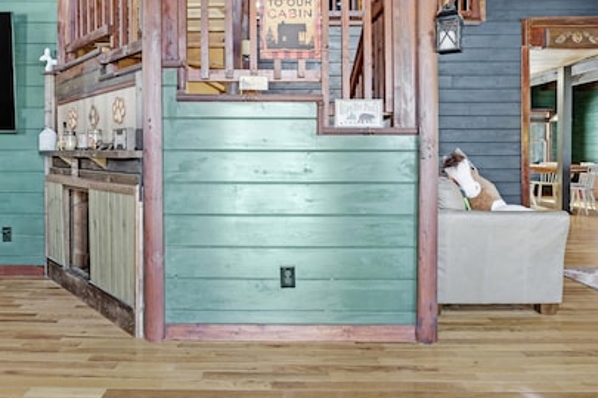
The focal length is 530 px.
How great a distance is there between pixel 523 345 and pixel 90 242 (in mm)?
2586

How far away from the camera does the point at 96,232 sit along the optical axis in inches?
128

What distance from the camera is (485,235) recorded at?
10.8ft

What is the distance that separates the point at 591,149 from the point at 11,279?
13297 mm

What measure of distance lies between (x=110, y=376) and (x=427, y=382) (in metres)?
1.41

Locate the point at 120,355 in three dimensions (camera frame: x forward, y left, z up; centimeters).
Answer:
(262, 89, -78)

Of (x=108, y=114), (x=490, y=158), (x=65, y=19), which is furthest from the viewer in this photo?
(x=490, y=158)

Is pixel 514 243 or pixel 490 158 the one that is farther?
pixel 490 158

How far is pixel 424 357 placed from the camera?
2.71 metres

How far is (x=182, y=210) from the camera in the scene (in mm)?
2793

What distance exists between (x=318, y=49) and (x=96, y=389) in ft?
6.42

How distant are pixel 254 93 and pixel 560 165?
7.99 meters

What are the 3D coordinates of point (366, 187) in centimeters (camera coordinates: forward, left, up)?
(287, -36, 6)

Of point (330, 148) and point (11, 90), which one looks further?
point (11, 90)

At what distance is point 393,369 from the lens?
101 inches

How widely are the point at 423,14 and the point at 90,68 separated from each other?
2161 mm

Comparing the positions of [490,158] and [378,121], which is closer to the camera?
[378,121]

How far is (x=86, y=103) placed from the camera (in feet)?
11.5

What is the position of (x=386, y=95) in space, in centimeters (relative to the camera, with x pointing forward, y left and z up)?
(289, -47, 57)

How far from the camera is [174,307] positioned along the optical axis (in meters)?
2.85

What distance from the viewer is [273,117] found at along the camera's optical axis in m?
2.79

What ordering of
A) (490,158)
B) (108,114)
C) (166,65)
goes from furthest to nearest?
(490,158) > (108,114) > (166,65)

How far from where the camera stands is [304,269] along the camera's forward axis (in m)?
2.88
